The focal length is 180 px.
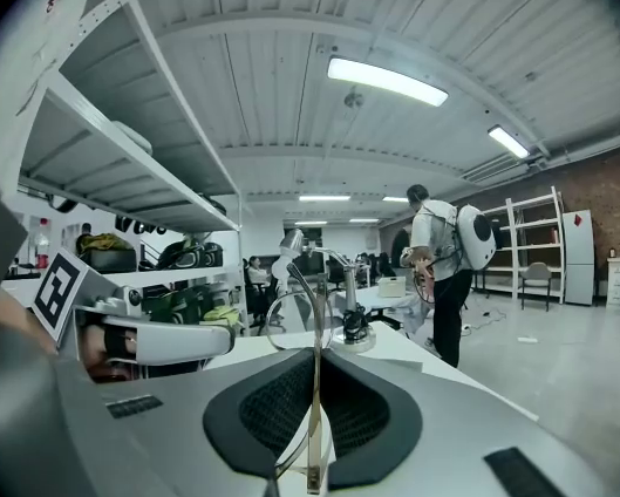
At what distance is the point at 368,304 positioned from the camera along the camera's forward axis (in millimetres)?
1290

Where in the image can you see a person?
(444,269)

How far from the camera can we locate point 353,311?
491 millimetres

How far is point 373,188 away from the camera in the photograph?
14.025 feet

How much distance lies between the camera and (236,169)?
122.54 inches

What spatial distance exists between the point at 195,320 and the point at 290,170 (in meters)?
3.10

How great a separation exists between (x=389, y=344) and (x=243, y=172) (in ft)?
12.13

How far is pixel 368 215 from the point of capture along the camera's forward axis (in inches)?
182.54

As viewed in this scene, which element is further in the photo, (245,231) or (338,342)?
(245,231)

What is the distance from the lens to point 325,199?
160.70 inches

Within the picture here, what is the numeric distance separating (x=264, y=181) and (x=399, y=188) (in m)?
3.34

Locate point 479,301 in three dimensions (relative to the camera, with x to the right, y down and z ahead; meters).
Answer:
(3.170, 0.967, 2.395)

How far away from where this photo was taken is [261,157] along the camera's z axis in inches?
102.51

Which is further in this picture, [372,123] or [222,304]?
[372,123]

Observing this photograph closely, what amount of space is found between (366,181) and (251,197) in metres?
2.82

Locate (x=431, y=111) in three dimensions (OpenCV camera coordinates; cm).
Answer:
(155.6, -182.7, 170.3)

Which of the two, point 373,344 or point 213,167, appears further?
point 213,167

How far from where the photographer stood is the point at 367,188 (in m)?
4.30
